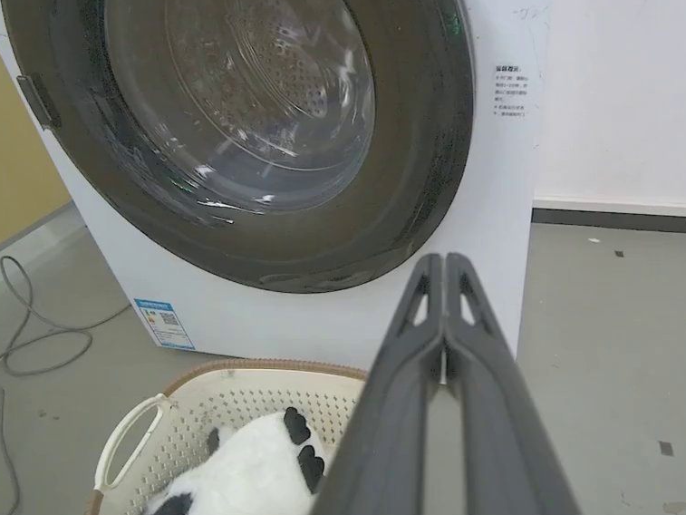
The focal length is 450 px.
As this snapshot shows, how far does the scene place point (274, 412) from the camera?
0.65 meters

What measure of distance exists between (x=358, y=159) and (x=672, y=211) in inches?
30.93

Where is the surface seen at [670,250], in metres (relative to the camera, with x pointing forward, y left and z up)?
(0.848, -0.706, 0.013)

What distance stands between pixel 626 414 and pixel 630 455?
0.07 metres

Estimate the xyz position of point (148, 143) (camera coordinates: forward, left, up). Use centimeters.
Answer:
(57.8, 22.8, 13.6)

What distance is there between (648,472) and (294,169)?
607 millimetres

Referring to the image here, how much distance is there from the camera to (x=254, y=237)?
22.42 inches

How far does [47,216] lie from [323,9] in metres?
1.08

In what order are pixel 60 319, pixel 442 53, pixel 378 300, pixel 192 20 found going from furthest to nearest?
pixel 60 319
pixel 378 300
pixel 192 20
pixel 442 53

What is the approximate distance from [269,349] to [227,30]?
464mm

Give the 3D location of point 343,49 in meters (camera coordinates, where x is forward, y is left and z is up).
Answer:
(0.449, 0.000, 0.209)

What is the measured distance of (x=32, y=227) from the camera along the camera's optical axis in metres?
1.22

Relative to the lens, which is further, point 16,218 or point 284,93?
point 16,218

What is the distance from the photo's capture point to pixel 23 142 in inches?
45.61

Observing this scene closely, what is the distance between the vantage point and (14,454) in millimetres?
766

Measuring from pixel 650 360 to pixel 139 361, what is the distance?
2.924ft

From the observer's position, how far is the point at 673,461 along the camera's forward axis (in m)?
0.53

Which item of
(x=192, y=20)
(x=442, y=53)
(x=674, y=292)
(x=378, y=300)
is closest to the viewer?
(x=442, y=53)

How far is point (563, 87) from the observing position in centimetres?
80.1

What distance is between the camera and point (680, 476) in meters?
0.51

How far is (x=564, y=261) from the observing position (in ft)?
2.90

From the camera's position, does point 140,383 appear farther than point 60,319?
No
